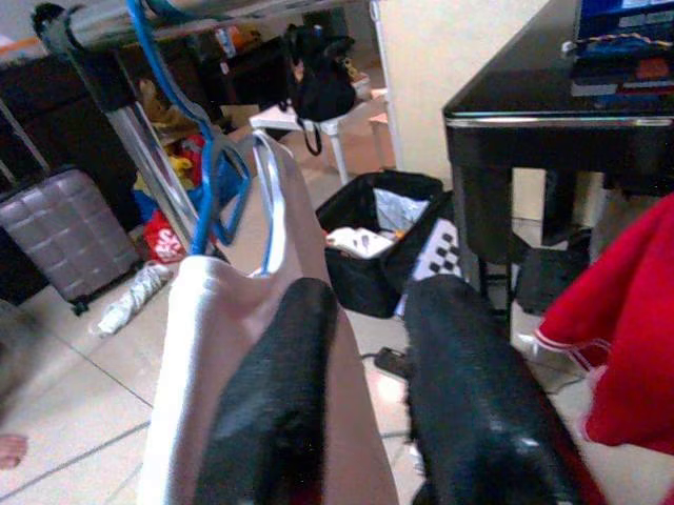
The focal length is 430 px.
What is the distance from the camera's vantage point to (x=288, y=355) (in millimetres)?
68

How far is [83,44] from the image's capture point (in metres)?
0.234

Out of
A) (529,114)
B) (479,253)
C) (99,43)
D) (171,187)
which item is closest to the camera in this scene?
(99,43)

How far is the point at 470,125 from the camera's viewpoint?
0.535 metres

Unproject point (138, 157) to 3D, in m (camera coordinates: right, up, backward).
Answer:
(-0.132, 0.064, -0.289)

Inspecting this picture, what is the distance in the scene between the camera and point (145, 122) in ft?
0.931

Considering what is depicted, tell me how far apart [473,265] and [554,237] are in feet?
2.198

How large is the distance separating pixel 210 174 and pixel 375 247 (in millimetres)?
967

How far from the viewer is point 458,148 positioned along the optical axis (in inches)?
22.38

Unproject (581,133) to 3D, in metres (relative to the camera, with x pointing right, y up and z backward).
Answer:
(0.270, 0.126, -0.450)

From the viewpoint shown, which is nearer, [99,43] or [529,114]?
[99,43]

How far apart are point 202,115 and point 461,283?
168 millimetres

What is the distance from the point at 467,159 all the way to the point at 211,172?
0.452 meters

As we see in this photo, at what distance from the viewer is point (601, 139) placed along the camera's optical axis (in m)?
0.443

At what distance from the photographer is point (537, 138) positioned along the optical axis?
487mm

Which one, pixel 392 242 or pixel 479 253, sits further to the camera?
pixel 392 242

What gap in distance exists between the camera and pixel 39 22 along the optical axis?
0.859 ft

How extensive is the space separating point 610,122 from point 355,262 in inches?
29.66

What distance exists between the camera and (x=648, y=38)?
57.6cm

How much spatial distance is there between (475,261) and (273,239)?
0.541 metres

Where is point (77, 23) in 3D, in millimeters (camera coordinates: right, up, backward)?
(-136, 121, -226)

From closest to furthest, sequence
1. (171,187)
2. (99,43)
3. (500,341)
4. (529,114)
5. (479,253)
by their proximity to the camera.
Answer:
(500,341)
(99,43)
(171,187)
(529,114)
(479,253)

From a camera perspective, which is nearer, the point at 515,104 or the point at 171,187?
the point at 171,187
